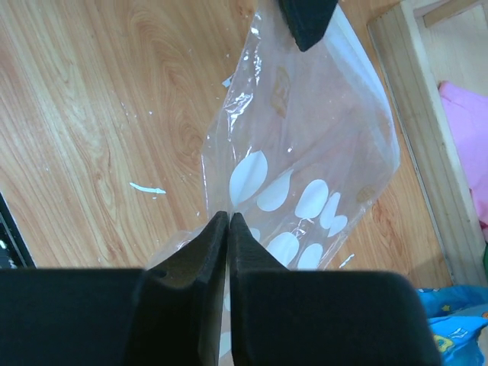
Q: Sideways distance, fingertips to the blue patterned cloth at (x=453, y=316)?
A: Approximately 24.9 centimetres right.
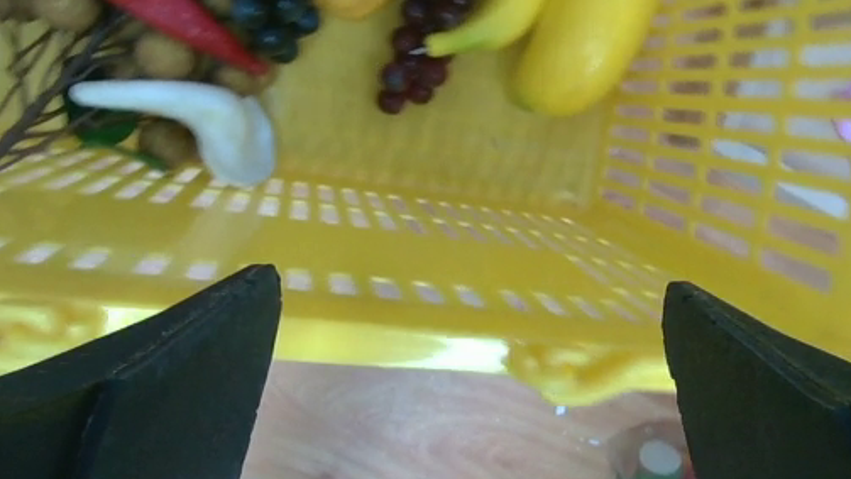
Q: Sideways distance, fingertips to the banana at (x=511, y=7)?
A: Approximately 1.9 centimetres right.
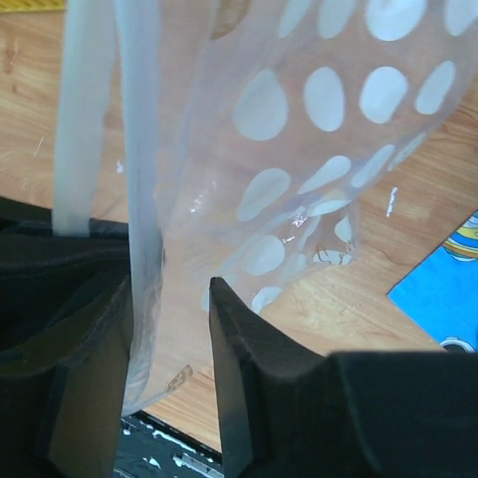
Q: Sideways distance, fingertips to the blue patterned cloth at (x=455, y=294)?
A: Approximately 23.6 centimetres right.
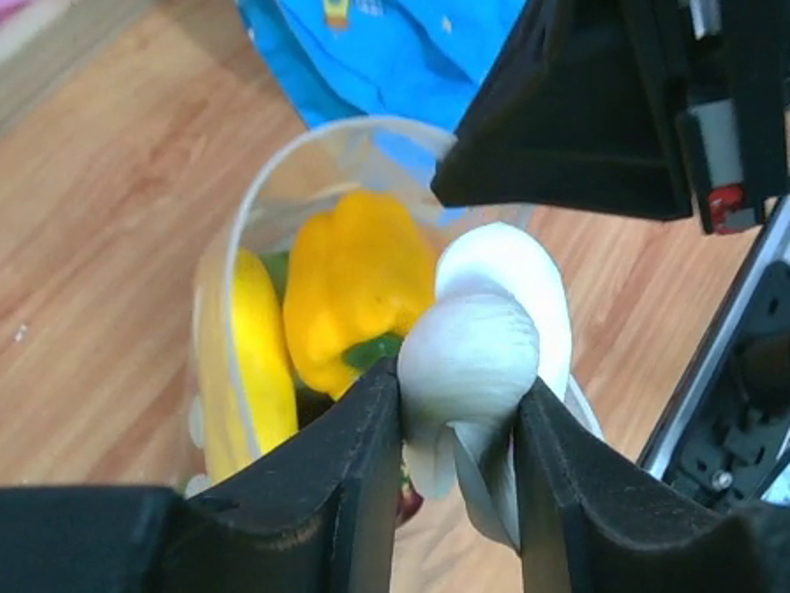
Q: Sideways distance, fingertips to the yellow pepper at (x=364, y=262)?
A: Approximately 3.8 centimetres left.
